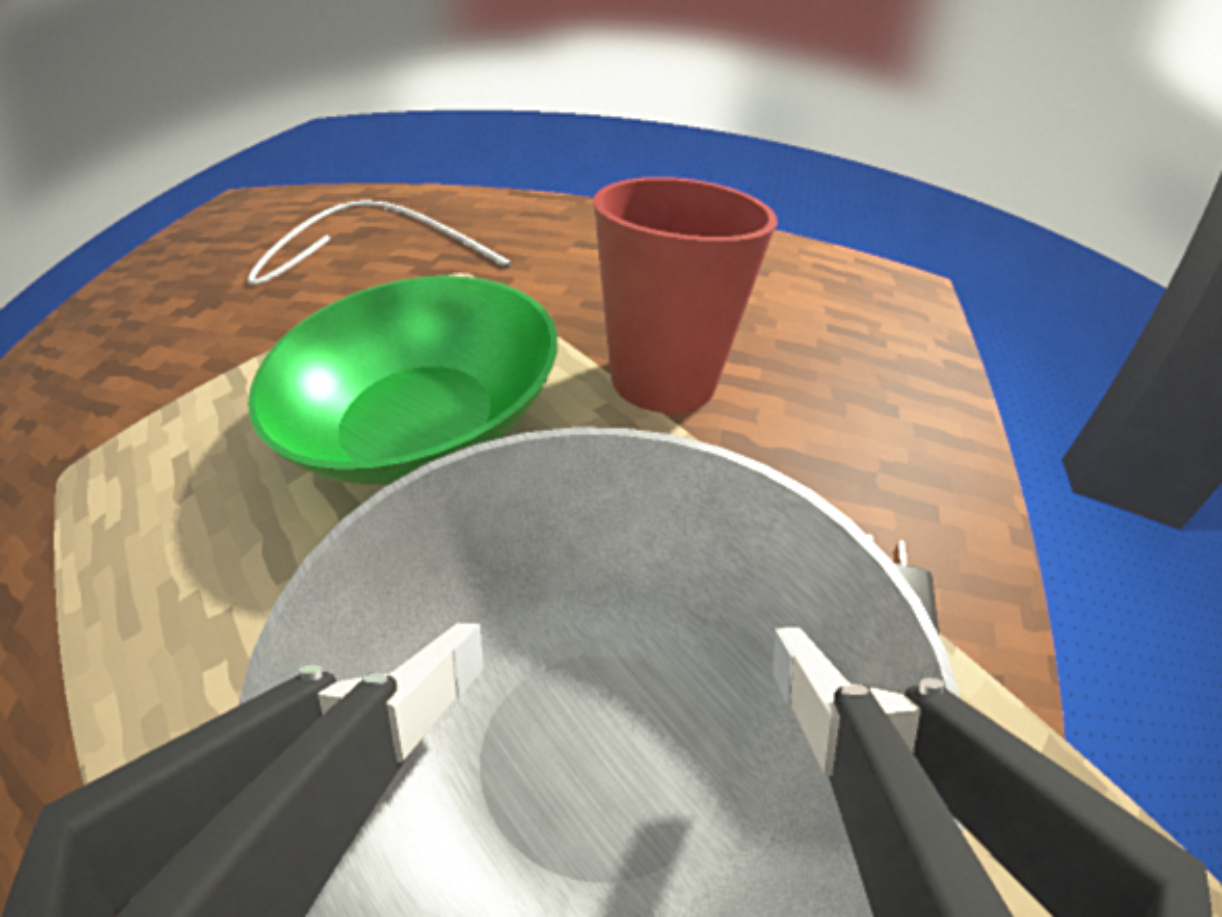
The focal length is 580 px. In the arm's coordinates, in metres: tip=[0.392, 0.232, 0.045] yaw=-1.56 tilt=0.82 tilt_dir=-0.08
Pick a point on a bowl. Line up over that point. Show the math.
Bowl: at (599, 726)
Where the gripper would land, going straight down: (621, 695)
Gap right in the image ≈ -0.005 m
Gap up in the image ≈ -0.010 m
Image right, in the arm's axes = (cos(yaw), sin(yaw)) = (cos(-1.56), sin(-1.56)) = (0.011, -1.000)
Image up, in the arm's axes = (-sin(yaw), cos(yaw)) = (1.000, 0.011)
Move = gap right · image right + gap up · image up = -0.005 · (0.011, -1.000) + (-0.010) · (1.000, 0.011) = (-0.010, 0.005) m
New position = tip + move = (0.392, 0.232) + (-0.010, 0.005) = (0.382, 0.237) m
Length of the move = √((-0.010)² + 0.005²) = 0.011 m
Already lined up (within 0.02 m)? 0.011 < 0.02, so yes
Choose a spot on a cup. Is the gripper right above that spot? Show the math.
Cup: at (676, 283)
Where the gripper would land, going straight down: (621, 695)
Gap right in the image ≈ 0.010 m
Gap up in the image ≈ 0.123 m
Image right, in the arm's axes = (cos(yaw), sin(yaw)) = (cos(-1.56), sin(-1.56)) = (0.011, -1.000)
Image up, in the arm's axes = (-sin(yaw), cos(yaw)) = (1.000, 0.011)
Move = gap right · image right + gap up · image up = 0.010 · (0.011, -1.000) + 0.123 · (1.000, 0.011) = (0.123, -0.009) m
New position = tip + move = (0.392, 0.232) + (0.123, -0.009) = (0.515, 0.223) m
Length of the move = √(0.123² + (-0.009)²) = 0.123 m
Lined up (within 0.02 m)? 0.123 ≥ 0.02, so no
